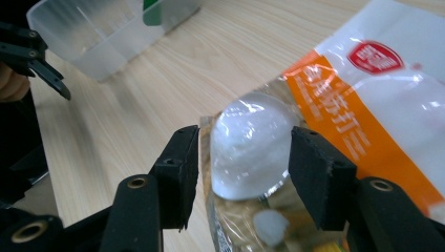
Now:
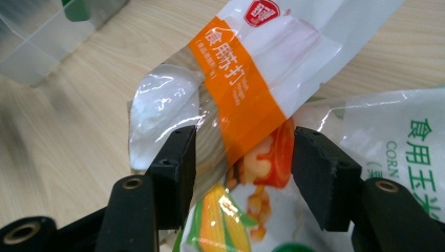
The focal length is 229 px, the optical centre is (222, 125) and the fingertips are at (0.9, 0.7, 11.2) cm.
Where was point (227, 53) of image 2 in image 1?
[331, 94]
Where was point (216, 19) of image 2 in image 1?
[314, 53]
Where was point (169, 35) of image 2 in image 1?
[243, 52]
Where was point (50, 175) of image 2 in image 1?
[117, 177]
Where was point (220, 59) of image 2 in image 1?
[322, 99]
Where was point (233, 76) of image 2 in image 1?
[342, 123]
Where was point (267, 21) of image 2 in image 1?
[387, 71]
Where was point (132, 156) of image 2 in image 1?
[216, 182]
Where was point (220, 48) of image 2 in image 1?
[319, 86]
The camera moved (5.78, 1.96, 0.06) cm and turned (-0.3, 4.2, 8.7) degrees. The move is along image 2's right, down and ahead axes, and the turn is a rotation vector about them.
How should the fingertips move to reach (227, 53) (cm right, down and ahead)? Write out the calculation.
Match in image 1: (331, 94)
Lens distortion: small
With the camera's turn undone = (331, 94) rotated by (0.3, -4.2, -8.7) degrees = (305, 79)
Disparity in x = 305 − 227 = 78 px
Pixels from centre = 305 − 222 = 83 px
Depth = (focal length × move right − pixels from centre × move ahead) ÷ disparity = (229 × 5.78 − 83 × 0.06) ÷ 78 = (1323.62 − 4.98) ÷ 78 = 1318.64 ÷ 78 = 16.9 cm
Right of the camera = (x − centre x) × depth ÷ focal length = (227 − 222) × 16.9 ÷ 229 = 0.4 cm
Down from the camera = (y − centre y) × depth ÷ focal length = (53 − 125) × 16.9 ÷ 229 = -5.3 cm
From the fingertips = (right, down, depth) − fingertips = (0.4, -5.3, 16.9) − (0.9, 0.7, 11.2) = (-0.5, -6.0, 5.7) cm
If I closed now, would that point be between the fingertips? no
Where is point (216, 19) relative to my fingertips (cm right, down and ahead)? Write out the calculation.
Match in image 1: (314, 53)
Lens distortion: small
With the camera's turn undone = (314, 53) rotated by (0.3, -4.2, -8.7) degrees = (284, 42)
Disparity in x = 284 − 216 = 68 px
Pixels from centre = 284 − 222 = 62 px
Depth = (focal length × move right − pixels from centre × move ahead) ÷ disparity = (229 × 5.78 − 62 × 0.06) ÷ 68 = (1323.62 − 3.72) ÷ 68 = 1319.9 ÷ 68 = 19.4 cm
Right of the camera = (x − centre x) × depth ÷ focal length = (216 − 222) × 19.4 ÷ 229 = -0.5 cm
Down from the camera = (y − centre y) × depth ÷ focal length = (19 − 125) × 19.4 ÷ 229 = -9.0 cm
From the fingertips = (right, down, depth) − fingertips = (-0.5, -9.0, 19.4) − (0.9, 0.7, 11.2) = (-1.4, -9.7, 8.2) cm
If I closed now, would that point be between the fingertips? no
